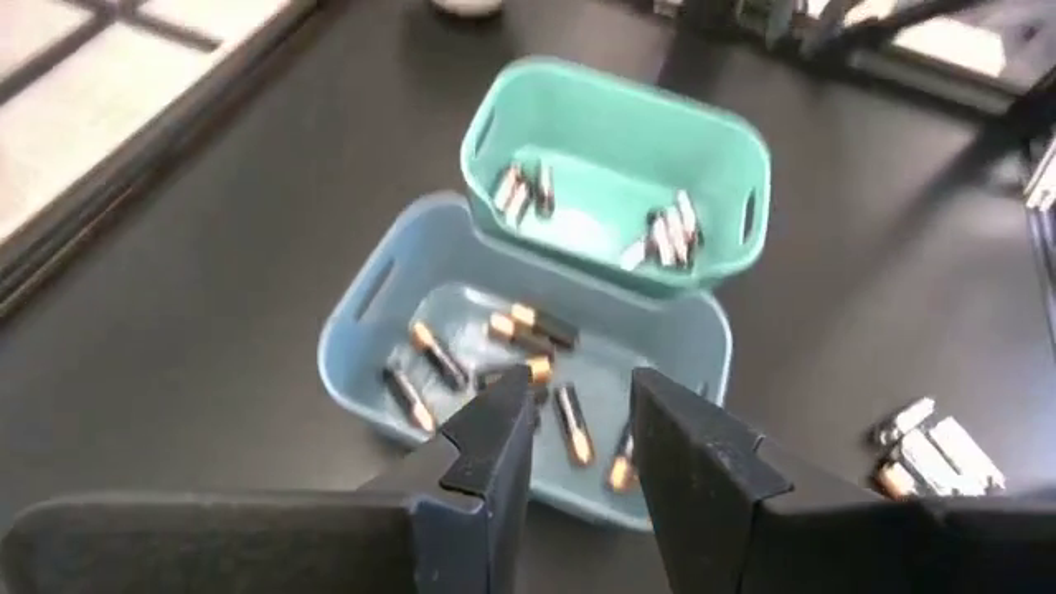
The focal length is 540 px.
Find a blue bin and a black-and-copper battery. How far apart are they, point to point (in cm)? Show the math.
Blue bin: at (441, 274), depth ≈ 36.3 cm
Black-and-copper battery: at (426, 344), depth ≈ 34.2 cm
Difference across the image ≈ 4.6 cm
Depth difference = 36.3 - 34.2 = 2.1 cm
Total distance = √(difference across the image² + depth difference²) = √(4.6² + 2.1²) = 5.1 cm
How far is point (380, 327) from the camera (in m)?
0.320
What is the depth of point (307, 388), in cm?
33.1
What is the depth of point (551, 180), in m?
0.439
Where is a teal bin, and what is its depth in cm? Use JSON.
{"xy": [632, 142], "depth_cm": 44.2}
